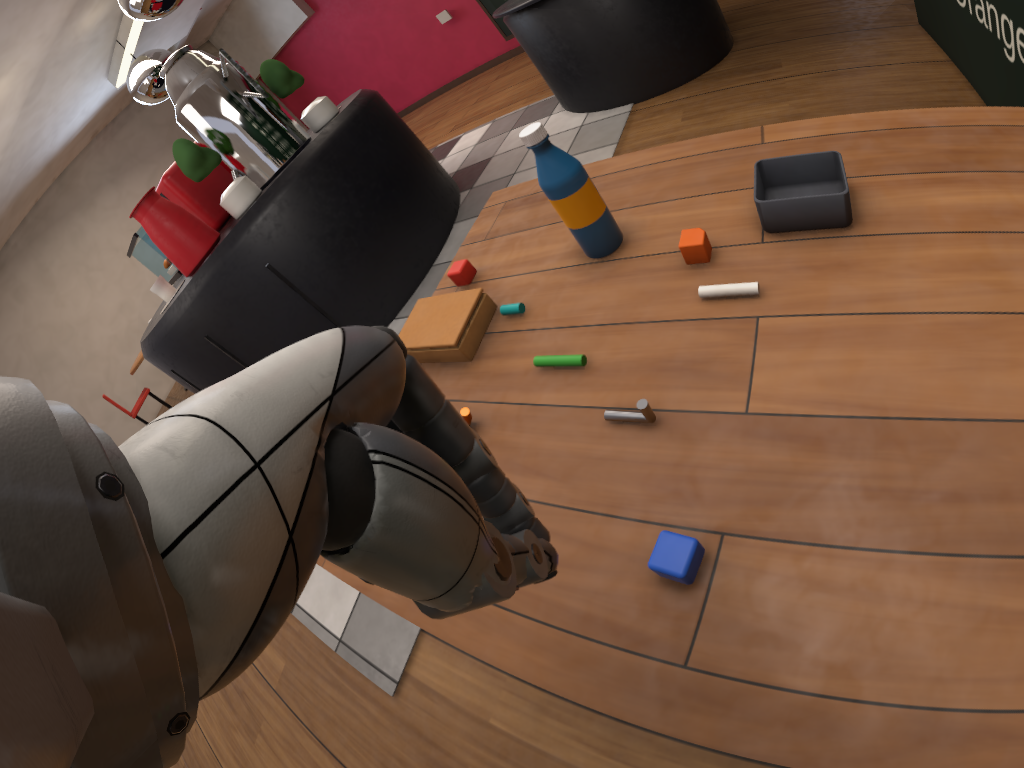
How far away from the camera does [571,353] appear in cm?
50.2

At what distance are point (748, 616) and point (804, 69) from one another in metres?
2.794

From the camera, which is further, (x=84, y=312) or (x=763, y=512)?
(x=84, y=312)

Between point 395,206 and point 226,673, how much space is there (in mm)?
2679

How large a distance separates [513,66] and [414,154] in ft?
10.747

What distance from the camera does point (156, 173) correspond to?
551.3 centimetres

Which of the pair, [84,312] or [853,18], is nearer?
[853,18]

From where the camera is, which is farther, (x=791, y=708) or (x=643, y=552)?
(x=643, y=552)

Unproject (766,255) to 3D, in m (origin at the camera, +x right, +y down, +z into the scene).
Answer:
(0.255, -0.129, 0.421)

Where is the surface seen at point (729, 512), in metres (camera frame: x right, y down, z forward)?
(0.160, 0.094, 0.318)

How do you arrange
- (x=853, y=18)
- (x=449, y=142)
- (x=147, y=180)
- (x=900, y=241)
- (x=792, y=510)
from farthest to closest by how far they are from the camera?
(x=147, y=180)
(x=449, y=142)
(x=853, y=18)
(x=900, y=241)
(x=792, y=510)

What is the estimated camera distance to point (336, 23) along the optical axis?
5.317 m

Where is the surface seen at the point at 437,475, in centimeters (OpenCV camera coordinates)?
(-1.5, 1.8, 9.5)

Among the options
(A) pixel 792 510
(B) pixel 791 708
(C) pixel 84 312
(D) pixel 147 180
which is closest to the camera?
(B) pixel 791 708

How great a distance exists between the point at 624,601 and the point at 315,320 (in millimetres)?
2342

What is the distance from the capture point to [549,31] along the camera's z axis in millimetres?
2300

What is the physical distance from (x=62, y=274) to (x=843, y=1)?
30.098 ft

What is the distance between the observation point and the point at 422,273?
8.626ft

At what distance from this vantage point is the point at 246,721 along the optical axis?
1.514 m

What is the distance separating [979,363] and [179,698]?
0.451 m

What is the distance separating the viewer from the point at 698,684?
0.852 feet

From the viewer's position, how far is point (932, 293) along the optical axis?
0.292 m

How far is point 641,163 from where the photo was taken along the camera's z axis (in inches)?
25.00
